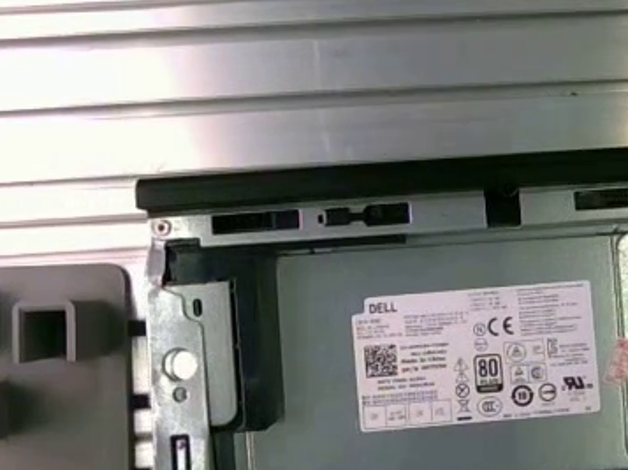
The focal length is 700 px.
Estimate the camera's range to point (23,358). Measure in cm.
about 35.1cm
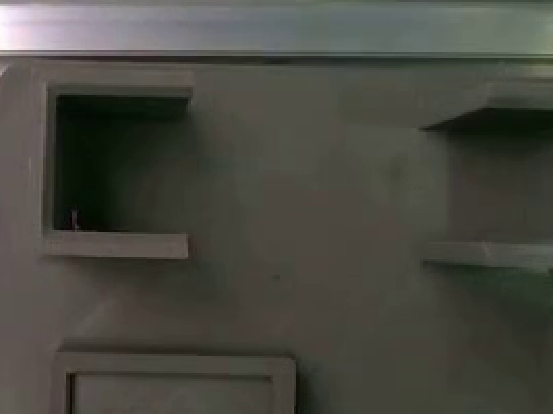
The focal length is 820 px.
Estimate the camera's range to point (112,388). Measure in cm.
about 19.3cm
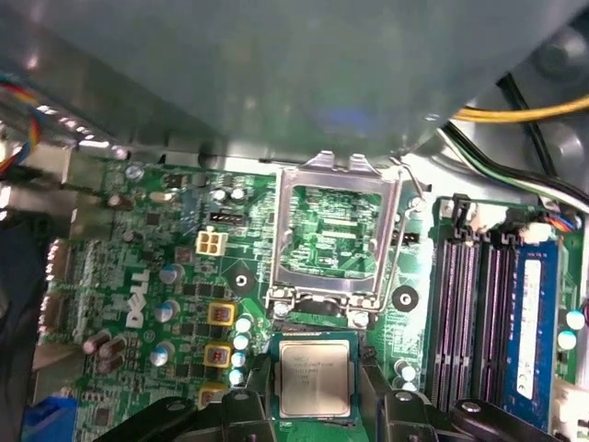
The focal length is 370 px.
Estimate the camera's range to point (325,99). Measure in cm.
about 9.9cm
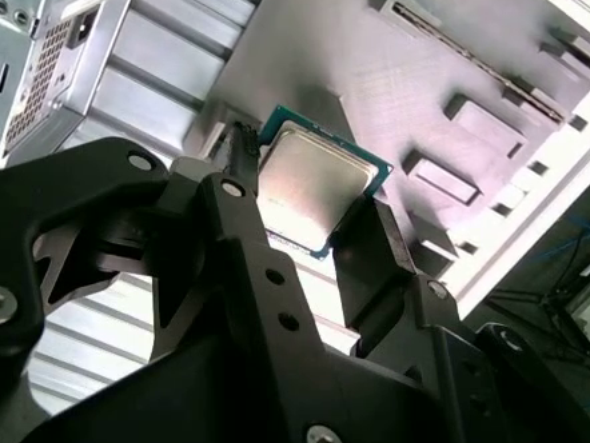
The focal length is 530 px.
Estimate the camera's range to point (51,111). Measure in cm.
about 31.9cm
